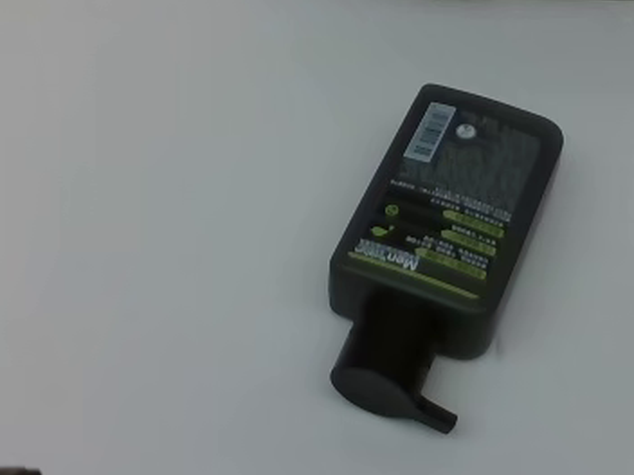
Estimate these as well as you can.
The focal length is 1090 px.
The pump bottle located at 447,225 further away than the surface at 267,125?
no

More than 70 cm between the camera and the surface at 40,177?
no

